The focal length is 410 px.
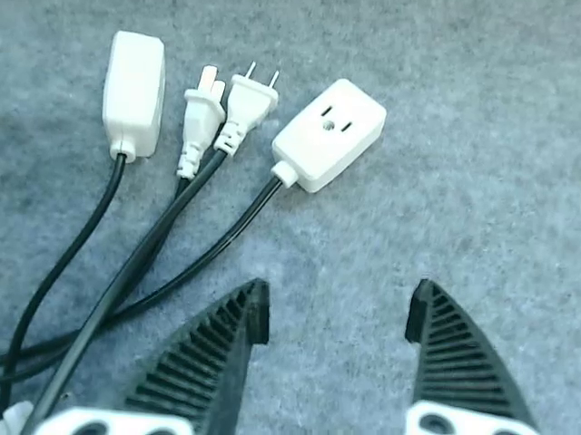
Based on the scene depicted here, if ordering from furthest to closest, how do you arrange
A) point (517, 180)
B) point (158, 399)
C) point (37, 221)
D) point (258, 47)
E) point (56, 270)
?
point (258, 47) > point (517, 180) > point (37, 221) > point (56, 270) > point (158, 399)

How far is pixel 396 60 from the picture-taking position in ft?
0.724

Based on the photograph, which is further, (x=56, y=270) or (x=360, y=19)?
(x=360, y=19)

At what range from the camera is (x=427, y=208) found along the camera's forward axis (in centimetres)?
18.8

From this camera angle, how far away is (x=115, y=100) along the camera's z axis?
167 mm

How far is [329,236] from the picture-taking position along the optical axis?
18.0 centimetres

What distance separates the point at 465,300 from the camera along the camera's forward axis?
0.569 ft

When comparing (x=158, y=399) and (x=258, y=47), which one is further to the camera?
(x=258, y=47)

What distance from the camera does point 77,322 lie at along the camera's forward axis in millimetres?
159

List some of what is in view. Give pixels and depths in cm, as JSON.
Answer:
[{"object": "long white socket", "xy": [134, 82], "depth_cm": 17.2}, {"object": "square white socket", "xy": [329, 135], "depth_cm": 17.5}]

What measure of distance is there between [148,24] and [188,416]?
0.682ft

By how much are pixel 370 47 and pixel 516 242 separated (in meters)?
0.125

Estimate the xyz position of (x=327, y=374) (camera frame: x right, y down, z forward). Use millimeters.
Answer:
(10, 60, 158)

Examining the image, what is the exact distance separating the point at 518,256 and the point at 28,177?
222 millimetres

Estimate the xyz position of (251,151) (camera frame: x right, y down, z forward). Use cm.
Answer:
(-2.3, -3.2, 19.4)

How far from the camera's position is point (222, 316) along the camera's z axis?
109 millimetres

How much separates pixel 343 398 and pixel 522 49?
8.22 inches

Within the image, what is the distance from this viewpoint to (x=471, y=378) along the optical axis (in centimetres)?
8.7
